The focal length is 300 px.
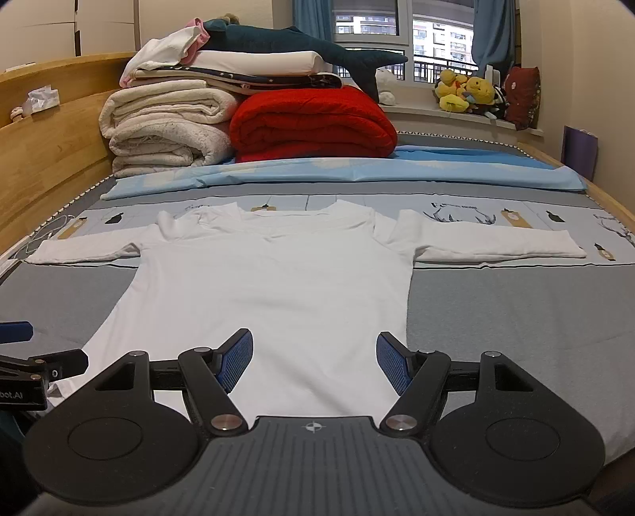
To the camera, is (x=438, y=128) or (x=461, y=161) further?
(x=438, y=128)

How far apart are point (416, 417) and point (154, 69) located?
1.291 metres

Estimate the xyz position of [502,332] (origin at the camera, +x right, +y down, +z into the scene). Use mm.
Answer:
(255, 88, 338)

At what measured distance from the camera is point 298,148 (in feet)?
3.194

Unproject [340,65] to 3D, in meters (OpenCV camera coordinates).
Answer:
(0.102, -0.791, 0.975)

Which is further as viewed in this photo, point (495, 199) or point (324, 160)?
point (324, 160)

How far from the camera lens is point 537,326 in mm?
335

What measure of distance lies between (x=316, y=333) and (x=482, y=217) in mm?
510

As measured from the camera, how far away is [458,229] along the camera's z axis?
570mm

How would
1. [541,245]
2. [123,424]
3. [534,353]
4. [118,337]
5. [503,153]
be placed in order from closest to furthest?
[123,424] < [534,353] < [118,337] < [541,245] < [503,153]

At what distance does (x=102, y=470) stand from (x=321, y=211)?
64.4cm

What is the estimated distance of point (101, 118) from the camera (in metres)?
0.921

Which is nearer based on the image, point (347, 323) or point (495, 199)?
point (347, 323)

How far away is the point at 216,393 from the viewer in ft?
0.222

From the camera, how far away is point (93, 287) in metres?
0.461

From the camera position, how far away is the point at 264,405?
28.1 centimetres

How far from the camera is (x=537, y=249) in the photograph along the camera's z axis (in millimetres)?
493

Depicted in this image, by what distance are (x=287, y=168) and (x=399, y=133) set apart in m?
0.756

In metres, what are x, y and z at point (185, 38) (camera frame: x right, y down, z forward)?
(-0.502, -0.893, 0.824)

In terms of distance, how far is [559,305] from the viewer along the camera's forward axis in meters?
0.361

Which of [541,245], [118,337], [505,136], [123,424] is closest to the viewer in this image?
[123,424]

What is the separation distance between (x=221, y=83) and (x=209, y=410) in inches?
46.08

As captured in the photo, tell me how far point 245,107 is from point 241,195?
1.259 ft
